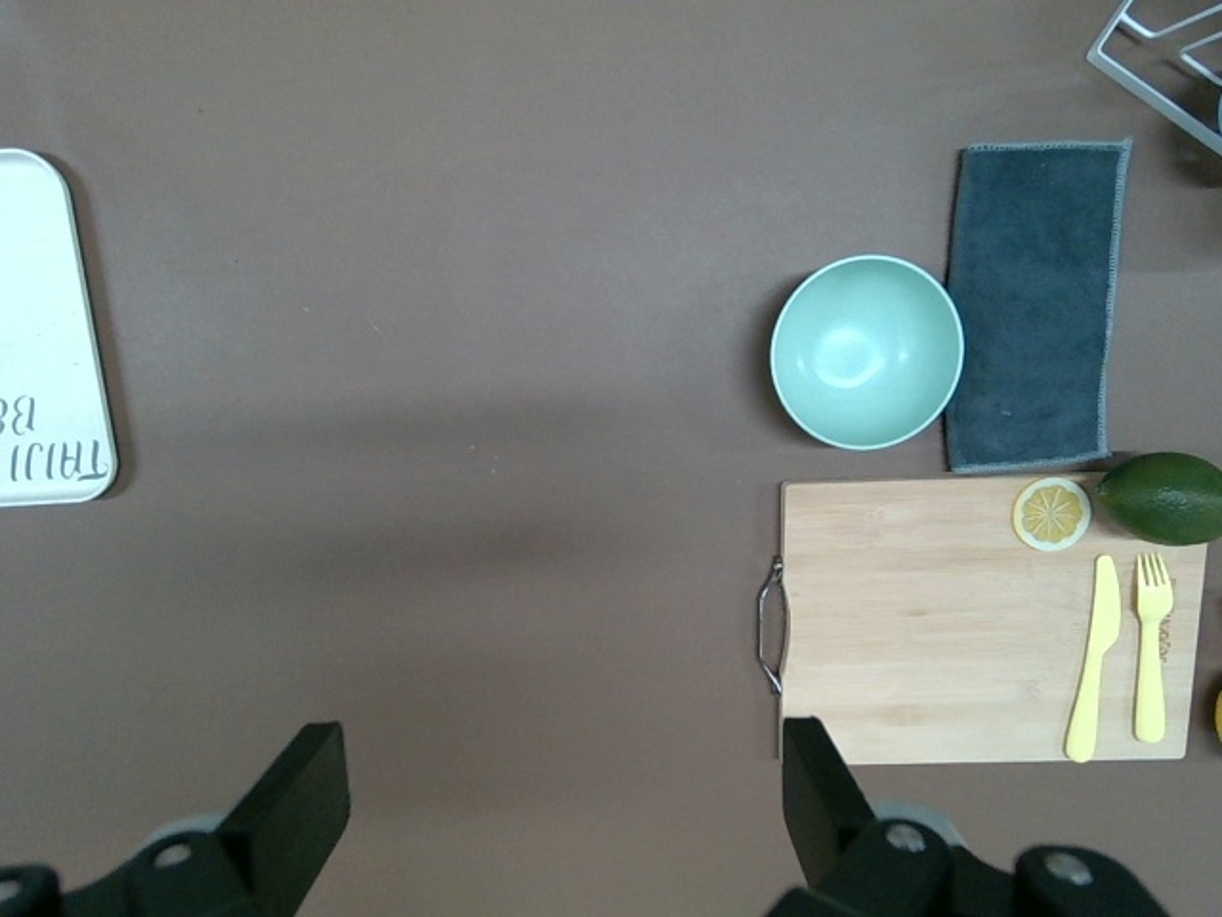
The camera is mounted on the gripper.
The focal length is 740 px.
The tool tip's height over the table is 41.6 centimetres.
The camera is 56.7 centimetres above the table.
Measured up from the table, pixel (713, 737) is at 0.0 centimetres.
